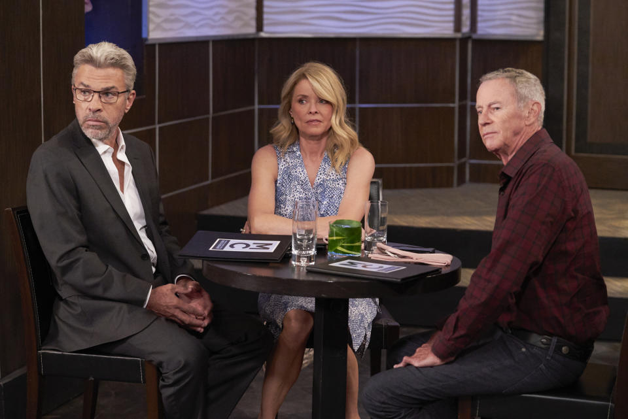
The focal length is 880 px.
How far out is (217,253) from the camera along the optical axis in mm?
2781

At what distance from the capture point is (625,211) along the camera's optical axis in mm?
6078

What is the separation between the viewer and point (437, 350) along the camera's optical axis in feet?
8.65

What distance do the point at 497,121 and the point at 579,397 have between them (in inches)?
34.1

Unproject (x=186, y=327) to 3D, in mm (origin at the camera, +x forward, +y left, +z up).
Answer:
(3064, 447, -414)

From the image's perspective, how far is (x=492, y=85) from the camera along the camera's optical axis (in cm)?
273

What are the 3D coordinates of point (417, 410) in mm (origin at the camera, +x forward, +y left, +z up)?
(2738, -324, -627)

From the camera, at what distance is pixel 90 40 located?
4438 mm

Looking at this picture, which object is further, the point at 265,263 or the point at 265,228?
the point at 265,228

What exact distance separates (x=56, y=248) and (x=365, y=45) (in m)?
4.36

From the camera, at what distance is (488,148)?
2.80 m

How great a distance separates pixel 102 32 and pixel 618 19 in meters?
4.11

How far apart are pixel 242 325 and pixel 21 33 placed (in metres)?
1.43

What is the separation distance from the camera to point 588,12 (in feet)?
22.4

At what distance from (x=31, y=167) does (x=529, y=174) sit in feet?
5.33

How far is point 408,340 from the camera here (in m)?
3.00

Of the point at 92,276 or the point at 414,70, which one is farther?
the point at 414,70

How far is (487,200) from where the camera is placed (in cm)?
658

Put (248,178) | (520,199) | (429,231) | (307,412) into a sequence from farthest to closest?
(248,178)
(429,231)
(307,412)
(520,199)

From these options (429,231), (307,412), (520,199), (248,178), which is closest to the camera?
(520,199)

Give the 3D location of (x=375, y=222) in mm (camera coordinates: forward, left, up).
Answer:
(2967, -209, -44)

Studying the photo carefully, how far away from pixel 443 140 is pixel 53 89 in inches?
159

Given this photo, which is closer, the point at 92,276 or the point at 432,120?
the point at 92,276
